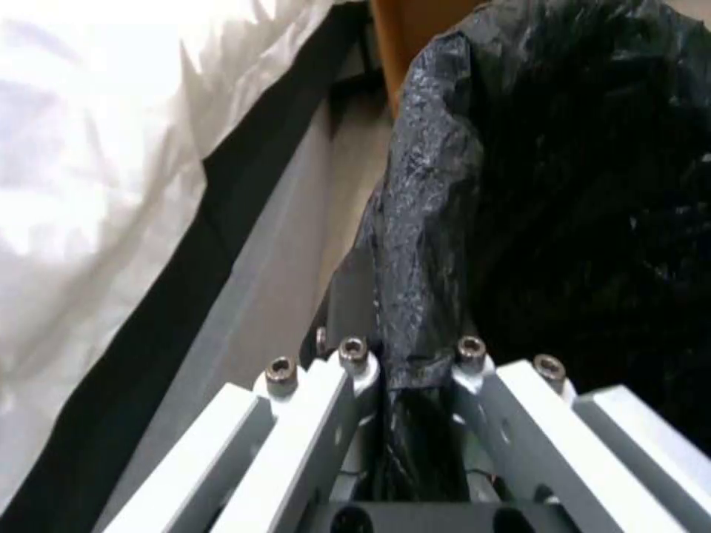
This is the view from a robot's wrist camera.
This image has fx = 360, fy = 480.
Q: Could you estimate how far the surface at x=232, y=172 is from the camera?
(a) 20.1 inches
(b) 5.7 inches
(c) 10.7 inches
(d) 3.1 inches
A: a
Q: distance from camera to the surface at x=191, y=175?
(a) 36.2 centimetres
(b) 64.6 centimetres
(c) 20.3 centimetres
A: a
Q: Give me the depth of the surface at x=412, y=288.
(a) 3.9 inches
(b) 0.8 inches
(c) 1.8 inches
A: a
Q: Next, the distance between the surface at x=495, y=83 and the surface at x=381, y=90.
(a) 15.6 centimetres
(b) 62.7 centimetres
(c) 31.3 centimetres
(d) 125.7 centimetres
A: d
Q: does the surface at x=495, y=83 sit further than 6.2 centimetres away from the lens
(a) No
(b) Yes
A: b
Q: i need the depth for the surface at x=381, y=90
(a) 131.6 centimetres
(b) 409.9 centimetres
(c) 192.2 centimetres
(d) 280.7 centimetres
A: a
